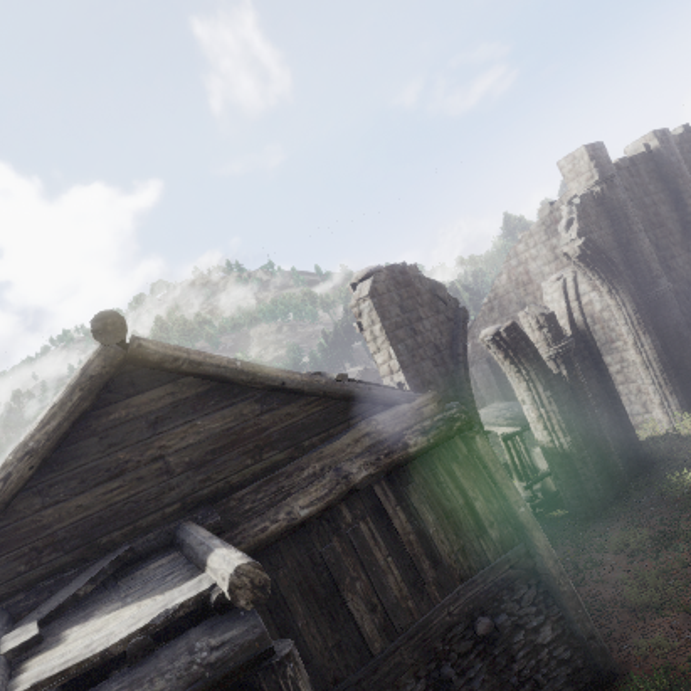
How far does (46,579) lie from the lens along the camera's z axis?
6109mm

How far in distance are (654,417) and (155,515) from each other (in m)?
20.4

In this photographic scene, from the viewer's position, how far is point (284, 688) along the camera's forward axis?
4.71 m

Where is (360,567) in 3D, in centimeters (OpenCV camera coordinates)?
(20, 322, 759)

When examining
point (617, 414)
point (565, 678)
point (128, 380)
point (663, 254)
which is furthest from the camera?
point (663, 254)

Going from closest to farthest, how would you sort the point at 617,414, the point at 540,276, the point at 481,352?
the point at 617,414, the point at 540,276, the point at 481,352

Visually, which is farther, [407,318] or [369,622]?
[407,318]

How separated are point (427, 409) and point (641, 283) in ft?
54.6

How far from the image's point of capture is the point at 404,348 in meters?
12.7

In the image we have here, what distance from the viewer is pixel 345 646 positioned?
7173 mm

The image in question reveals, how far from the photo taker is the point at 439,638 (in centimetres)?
773

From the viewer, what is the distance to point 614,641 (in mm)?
9570

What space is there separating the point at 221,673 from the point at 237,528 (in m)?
2.61

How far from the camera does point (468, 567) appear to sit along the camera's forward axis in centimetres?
828

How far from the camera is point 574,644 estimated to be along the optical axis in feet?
28.3

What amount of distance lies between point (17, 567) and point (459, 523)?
6130 millimetres

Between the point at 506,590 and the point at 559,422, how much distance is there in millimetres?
8315

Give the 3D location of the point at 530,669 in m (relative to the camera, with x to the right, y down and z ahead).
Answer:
(2.83, 5.03, 8.18)

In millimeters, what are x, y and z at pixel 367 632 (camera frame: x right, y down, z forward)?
(287, 4002, 7259)

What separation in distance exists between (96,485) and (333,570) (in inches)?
133

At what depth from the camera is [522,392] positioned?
16175 mm

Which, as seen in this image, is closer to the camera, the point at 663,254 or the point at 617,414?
the point at 617,414

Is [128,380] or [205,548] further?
[128,380]
